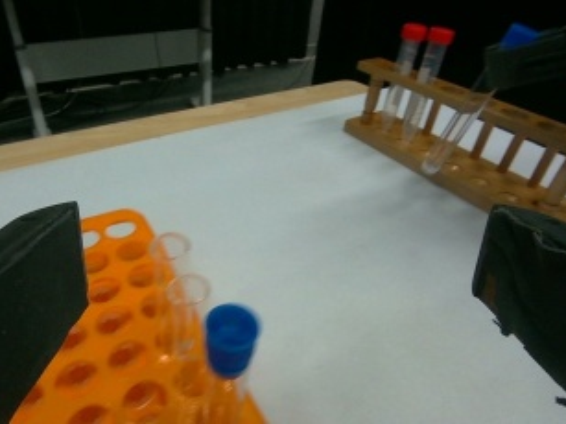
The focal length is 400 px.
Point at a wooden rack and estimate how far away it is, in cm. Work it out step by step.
Position in the image: (483, 181)
Edges: (459, 195), (493, 99)
Apparent size = sqrt((493 - 459)^2 + (195 - 99)^2) = 102 px
True size: about 9.0 cm
Distance = focal length * true size / apparent size = 400 * 9.0 / 102 = 35.3 cm
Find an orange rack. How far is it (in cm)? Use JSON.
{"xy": [109, 382], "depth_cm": 17.1}
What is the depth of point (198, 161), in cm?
41.6
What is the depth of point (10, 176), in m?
0.375
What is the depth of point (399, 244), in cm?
32.7
